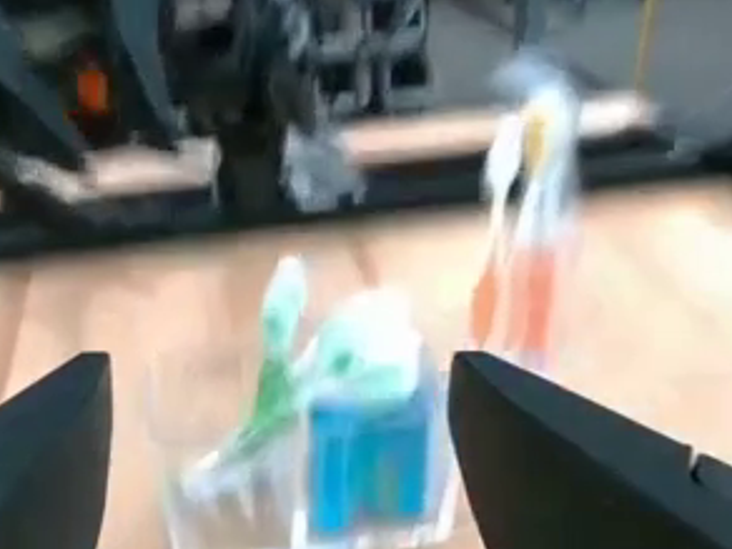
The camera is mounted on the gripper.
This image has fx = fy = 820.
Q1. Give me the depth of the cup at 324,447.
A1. Around 33.8 centimetres

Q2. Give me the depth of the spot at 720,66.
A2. Around 334.5 centimetres

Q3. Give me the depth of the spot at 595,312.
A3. Around 52.6 centimetres

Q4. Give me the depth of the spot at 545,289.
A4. Around 37.2 centimetres

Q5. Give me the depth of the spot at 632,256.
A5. Around 57.9 centimetres

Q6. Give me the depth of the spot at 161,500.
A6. Around 38.7 centimetres

